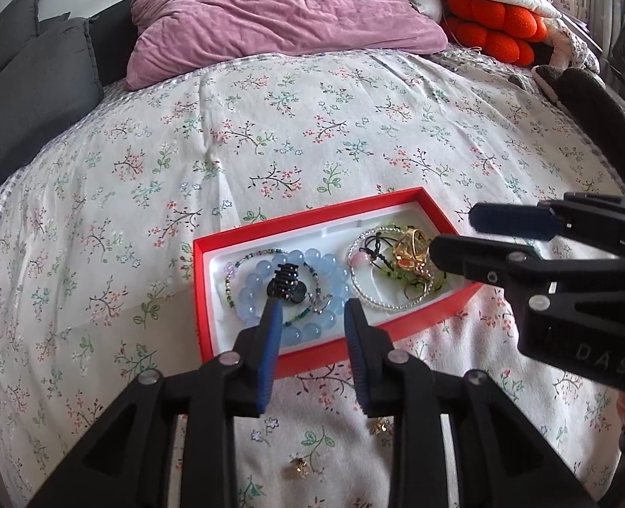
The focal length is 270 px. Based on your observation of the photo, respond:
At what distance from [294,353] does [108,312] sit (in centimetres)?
18.5

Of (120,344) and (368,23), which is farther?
(368,23)

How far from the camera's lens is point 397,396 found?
65mm

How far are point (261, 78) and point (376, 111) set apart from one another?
182 millimetres

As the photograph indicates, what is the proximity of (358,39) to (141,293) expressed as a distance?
2.120 feet

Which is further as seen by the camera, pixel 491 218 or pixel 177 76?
pixel 177 76

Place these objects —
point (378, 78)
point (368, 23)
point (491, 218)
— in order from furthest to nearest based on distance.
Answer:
point (368, 23) → point (378, 78) → point (491, 218)

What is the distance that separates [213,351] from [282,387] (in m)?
0.058

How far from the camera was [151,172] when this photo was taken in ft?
0.953

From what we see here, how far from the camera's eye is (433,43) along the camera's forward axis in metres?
0.506

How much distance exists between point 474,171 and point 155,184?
39.2cm

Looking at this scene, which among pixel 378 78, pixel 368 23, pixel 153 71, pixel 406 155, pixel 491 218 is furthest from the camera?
pixel 368 23

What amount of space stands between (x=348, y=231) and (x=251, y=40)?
1.683ft

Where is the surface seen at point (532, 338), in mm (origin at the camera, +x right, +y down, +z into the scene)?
(57, 23, 50)

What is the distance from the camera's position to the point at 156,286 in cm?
20.6

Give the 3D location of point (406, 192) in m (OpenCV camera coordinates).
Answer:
(0.073, -0.047, 0.196)

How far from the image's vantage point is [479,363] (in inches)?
6.66

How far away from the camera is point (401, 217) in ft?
0.653

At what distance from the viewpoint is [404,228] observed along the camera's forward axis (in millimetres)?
195

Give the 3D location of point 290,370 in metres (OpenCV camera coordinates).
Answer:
(-0.014, 0.073, 0.157)

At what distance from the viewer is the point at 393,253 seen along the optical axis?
18.5 cm

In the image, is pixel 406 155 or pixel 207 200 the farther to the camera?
pixel 406 155

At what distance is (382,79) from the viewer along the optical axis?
355 millimetres
